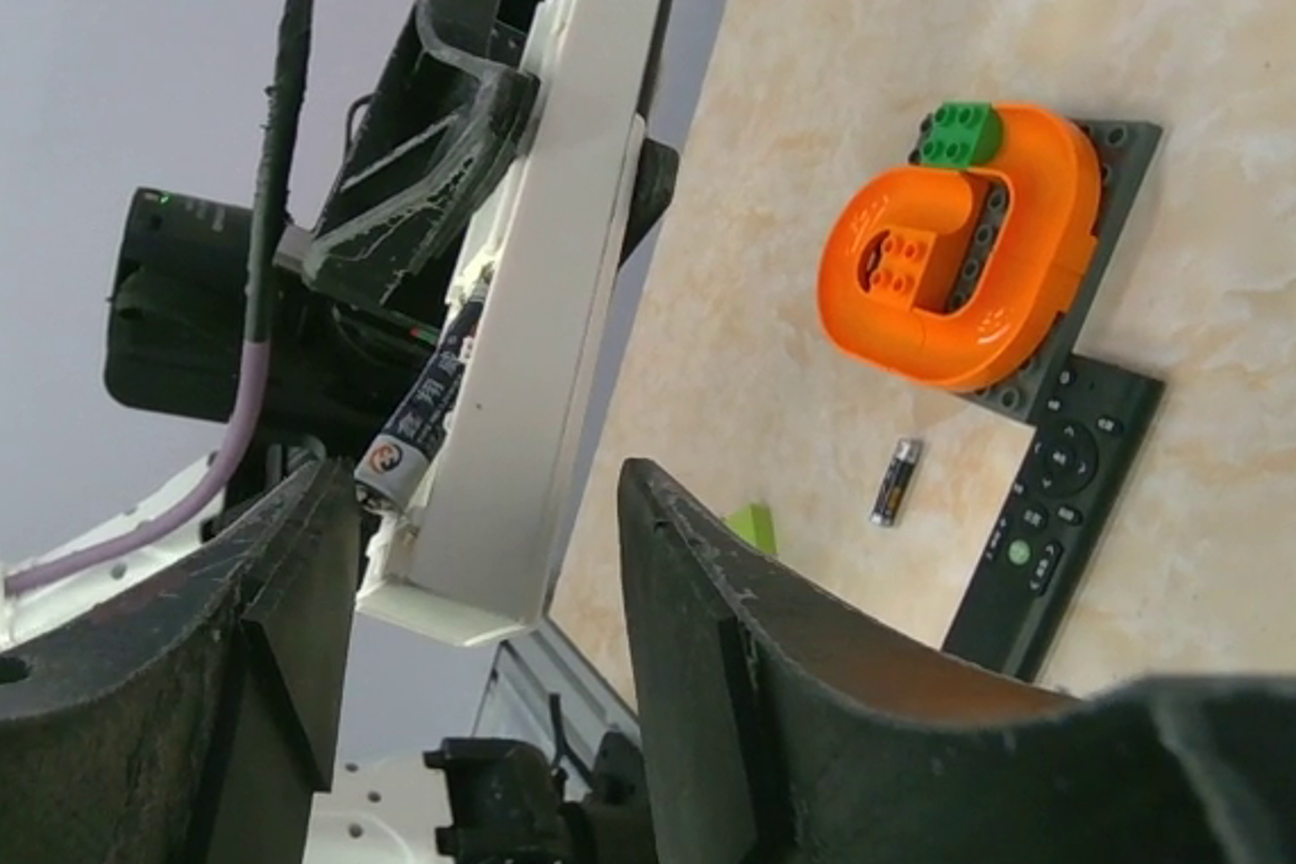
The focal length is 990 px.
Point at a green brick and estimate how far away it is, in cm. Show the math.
Position in the image: (961, 132)
Edge pixels: (920, 136), (1004, 136)
Span in pixels = 1004 − 920 = 84 px
Physical span ≈ 3.8 cm
Depth = focal length × physical span / span in pixels = 990 × 3.8 / 84 = 44.8 cm
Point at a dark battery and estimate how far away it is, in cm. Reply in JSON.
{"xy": [418, 416], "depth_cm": 15.9}
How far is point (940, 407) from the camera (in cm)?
45.3
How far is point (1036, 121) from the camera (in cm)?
40.9
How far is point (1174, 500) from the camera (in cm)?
34.2
